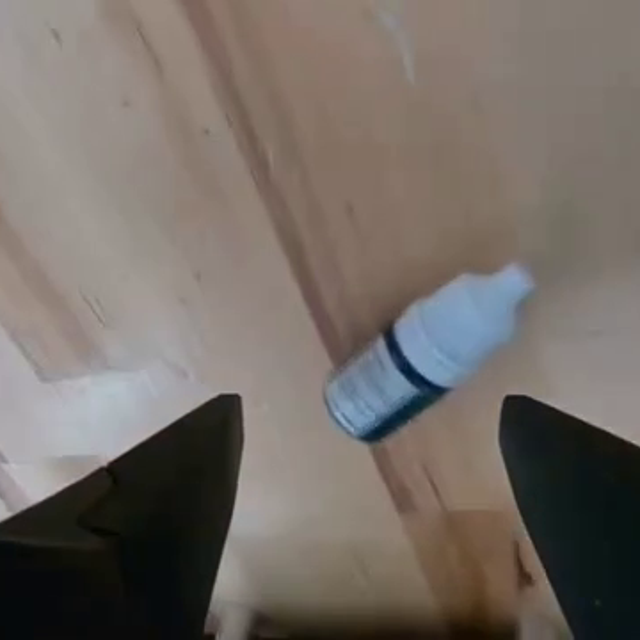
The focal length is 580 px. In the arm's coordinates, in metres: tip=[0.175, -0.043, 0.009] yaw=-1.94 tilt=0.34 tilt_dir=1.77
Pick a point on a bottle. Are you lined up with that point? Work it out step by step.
Bottle: pixel (454, 326)
Where the gripper would land: (397, 361)
Gap right in the picture ≈ 0.011 m
Gap up in the picture ≈ 0.010 m
Picture right, in the arm's axes = (cos(yaw), sin(yaw)) = (cos(-1.94), sin(-1.94)) = (-0.361, -0.933)
Picture up, in the arm's axes = (-sin(yaw), cos(yaw)) = (0.933, -0.361)
Move = gap right × picture right + gap up × picture up = 0.011 × (-0.361, -0.933) + 0.010 × (0.933, -0.361) = (0.005, -0.014) m
Target = tip + move = (0.175, -0.043) + (0.005, -0.014) = (0.180, -0.057) m
Length of the move = √(0.005² + (-0.014)²) = 0.015 m
Lined up (within 0.02 m)? 0.015 < 0.02, so yes
